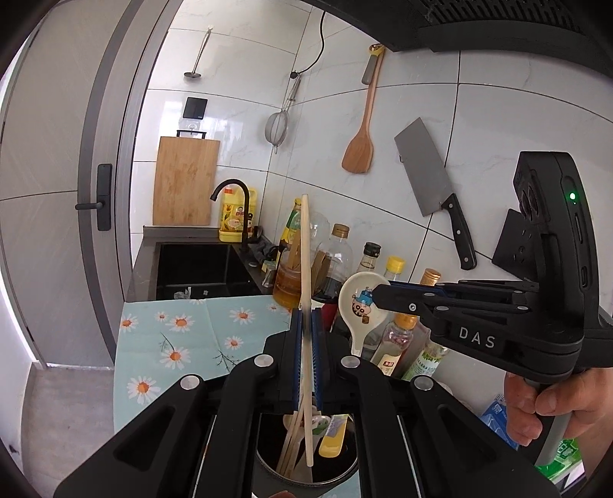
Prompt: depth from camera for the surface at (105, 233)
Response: 0.733 m

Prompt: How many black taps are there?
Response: One

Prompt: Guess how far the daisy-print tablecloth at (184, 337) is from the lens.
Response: 0.423 m

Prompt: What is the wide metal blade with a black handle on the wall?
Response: A cleaver

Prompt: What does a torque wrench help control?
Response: How tightly a bolt is turned

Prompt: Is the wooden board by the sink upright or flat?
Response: The wooden board is standing upright.

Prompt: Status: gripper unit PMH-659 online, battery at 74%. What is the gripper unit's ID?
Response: The gripper unit's ID is PMH-659.

